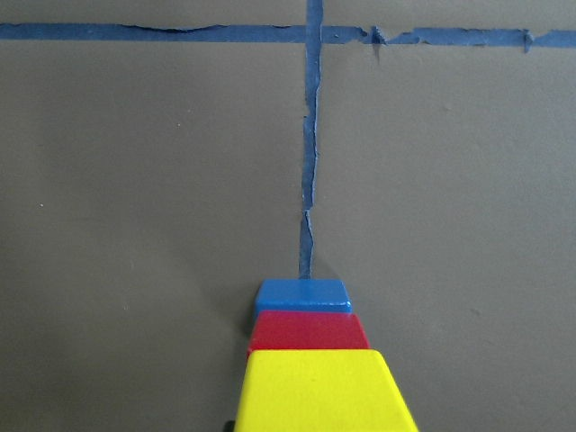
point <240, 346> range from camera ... 268 millimeters
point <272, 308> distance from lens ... 214 millimeters
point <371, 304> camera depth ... 263 millimeters
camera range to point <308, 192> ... 258 millimeters
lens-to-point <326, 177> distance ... 257 millimeters
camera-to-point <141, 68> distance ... 254 millimeters
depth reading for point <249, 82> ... 253 millimeters
